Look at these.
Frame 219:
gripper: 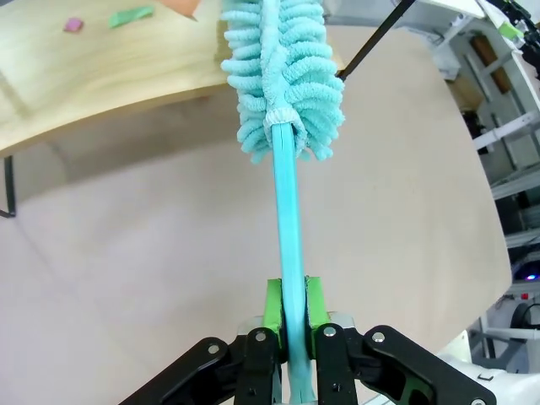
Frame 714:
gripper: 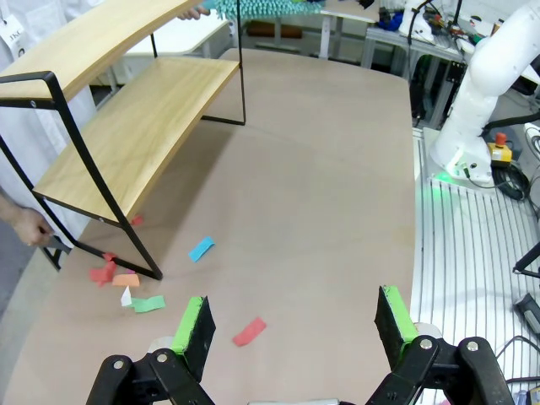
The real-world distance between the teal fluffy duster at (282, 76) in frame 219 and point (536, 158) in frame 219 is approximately 3450 mm.
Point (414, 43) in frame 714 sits 1523 mm from the camera.
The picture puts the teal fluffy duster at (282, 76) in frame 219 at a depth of 123 mm.
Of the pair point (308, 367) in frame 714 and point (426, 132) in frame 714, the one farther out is point (426, 132) in frame 714.
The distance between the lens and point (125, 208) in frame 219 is 339 mm.
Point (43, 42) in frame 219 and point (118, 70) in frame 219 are 97 mm apart.
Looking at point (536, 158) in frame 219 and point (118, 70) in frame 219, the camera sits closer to point (118, 70) in frame 219.
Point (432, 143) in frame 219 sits 500 mm from the camera.
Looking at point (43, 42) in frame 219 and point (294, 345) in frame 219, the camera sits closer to point (294, 345) in frame 219.
